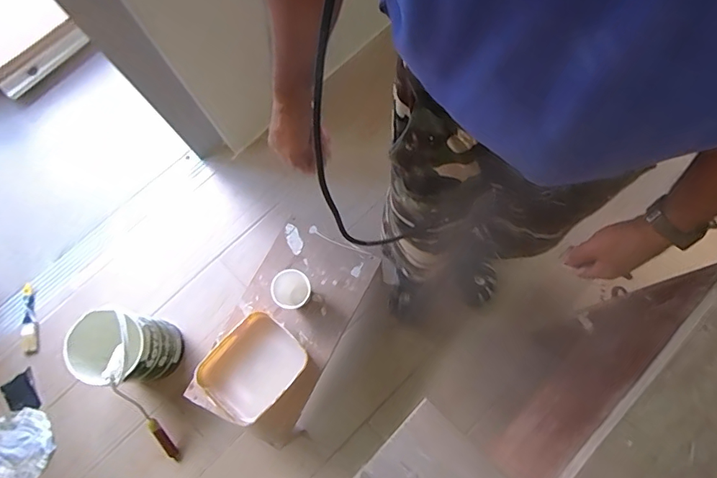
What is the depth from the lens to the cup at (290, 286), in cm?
94.3
